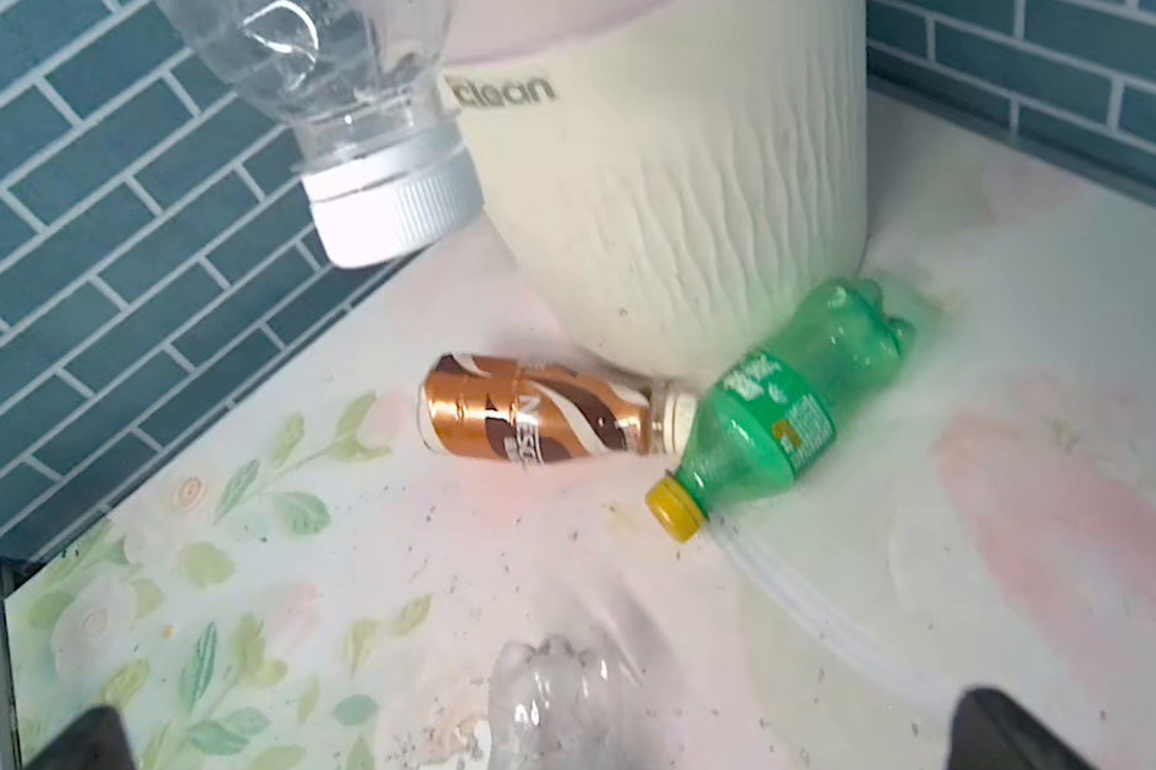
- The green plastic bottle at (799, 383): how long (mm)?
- 161mm
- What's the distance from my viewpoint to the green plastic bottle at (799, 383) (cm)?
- 41.7cm
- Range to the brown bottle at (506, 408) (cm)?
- 48.0cm
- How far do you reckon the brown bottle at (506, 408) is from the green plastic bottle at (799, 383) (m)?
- 0.164m
